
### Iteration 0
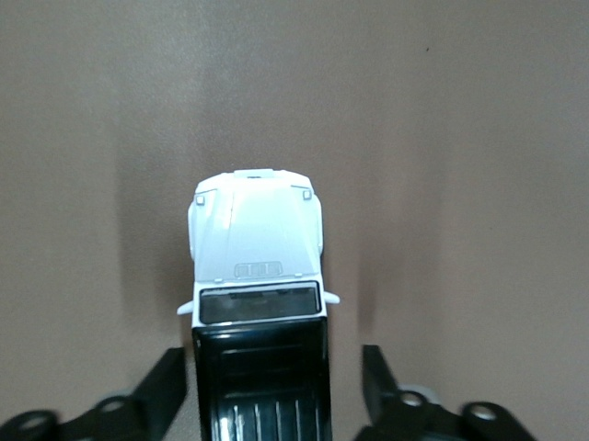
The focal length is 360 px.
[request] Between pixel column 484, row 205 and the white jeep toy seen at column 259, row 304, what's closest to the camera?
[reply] the white jeep toy seen at column 259, row 304

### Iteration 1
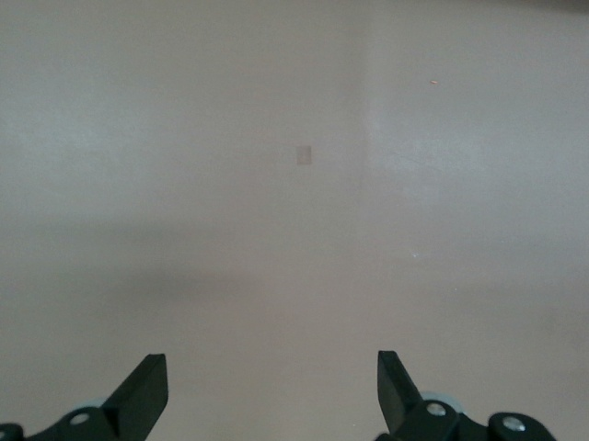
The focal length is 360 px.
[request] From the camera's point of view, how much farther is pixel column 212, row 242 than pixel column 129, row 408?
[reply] 18.0 inches
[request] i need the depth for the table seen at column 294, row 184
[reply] 22.3 inches
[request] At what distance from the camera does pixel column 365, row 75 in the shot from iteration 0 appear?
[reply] 6.3 inches
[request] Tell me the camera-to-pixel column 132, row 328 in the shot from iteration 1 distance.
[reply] 23.1 inches
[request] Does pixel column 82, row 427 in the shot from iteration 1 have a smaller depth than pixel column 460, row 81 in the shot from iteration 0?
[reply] yes
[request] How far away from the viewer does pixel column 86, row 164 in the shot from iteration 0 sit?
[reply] 5.9 inches
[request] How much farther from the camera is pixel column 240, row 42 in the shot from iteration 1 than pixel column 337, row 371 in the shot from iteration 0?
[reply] 14.5 inches
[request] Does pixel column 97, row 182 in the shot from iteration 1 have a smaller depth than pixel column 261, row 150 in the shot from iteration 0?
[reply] no
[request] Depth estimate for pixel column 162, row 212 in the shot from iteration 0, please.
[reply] 6.0 inches
